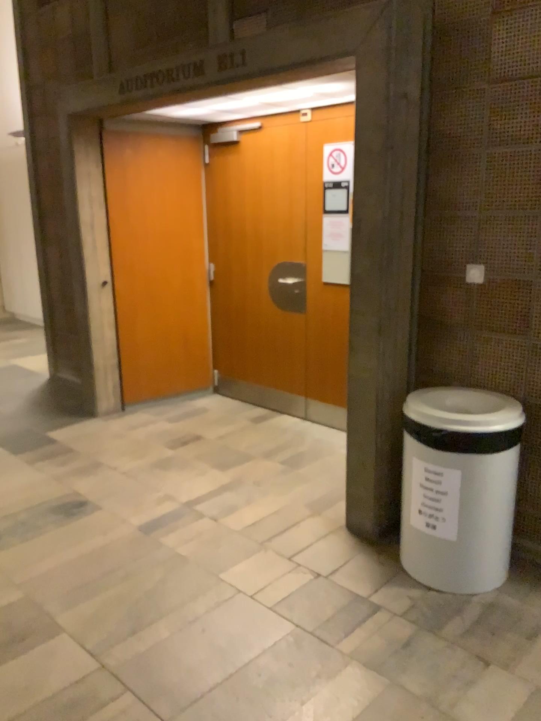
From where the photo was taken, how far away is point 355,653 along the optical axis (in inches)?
81.9

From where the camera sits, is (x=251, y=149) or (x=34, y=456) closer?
(x=34, y=456)

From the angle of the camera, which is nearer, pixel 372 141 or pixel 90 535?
pixel 372 141

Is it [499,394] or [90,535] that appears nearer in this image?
[499,394]

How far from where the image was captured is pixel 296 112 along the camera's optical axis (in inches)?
154

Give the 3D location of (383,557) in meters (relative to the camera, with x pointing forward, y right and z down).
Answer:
(2.67, 0.50, 0.90)

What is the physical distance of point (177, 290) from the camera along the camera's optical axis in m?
4.69

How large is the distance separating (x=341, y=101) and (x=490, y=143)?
134 centimetres

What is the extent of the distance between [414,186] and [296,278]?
5.48 feet

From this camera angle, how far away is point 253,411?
458cm

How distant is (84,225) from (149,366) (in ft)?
3.77

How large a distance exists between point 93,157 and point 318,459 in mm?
2564

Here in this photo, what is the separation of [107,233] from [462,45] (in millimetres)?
2715

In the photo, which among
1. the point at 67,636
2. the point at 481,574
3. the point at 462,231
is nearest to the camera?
the point at 67,636

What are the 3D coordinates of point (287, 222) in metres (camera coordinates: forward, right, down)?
(4.18, 0.12, -0.90)

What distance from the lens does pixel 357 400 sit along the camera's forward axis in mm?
2750

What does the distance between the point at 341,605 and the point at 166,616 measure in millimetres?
664

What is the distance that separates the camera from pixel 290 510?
308 cm

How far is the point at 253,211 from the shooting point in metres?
4.38

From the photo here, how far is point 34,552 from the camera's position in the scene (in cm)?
270

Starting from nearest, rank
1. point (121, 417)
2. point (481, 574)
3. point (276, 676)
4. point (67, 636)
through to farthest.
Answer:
point (276, 676) < point (67, 636) < point (481, 574) < point (121, 417)

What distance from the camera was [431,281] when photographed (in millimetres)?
2723

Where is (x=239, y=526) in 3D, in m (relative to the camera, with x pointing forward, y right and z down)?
(2.92, -0.14, 0.84)
